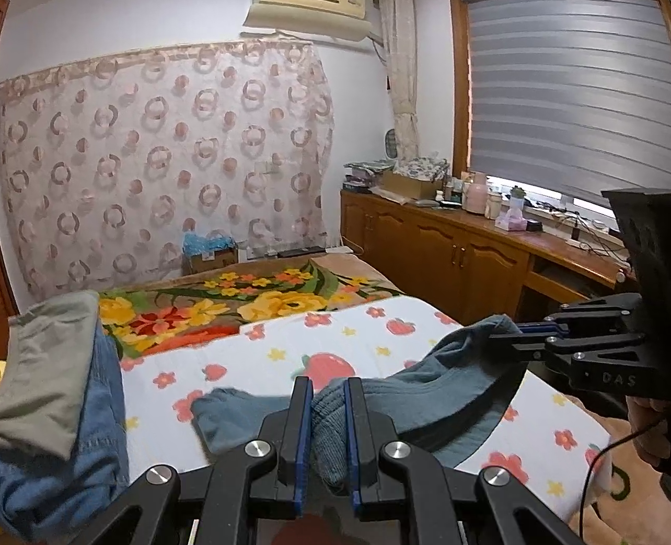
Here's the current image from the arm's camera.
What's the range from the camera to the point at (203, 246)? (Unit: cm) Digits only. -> 187.3
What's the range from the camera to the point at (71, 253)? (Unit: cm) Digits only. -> 151.2
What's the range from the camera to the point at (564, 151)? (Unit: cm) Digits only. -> 133.7
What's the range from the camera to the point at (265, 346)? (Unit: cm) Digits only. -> 45.8
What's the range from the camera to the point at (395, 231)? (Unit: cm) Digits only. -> 196.6
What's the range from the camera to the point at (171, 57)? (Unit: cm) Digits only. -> 146.7
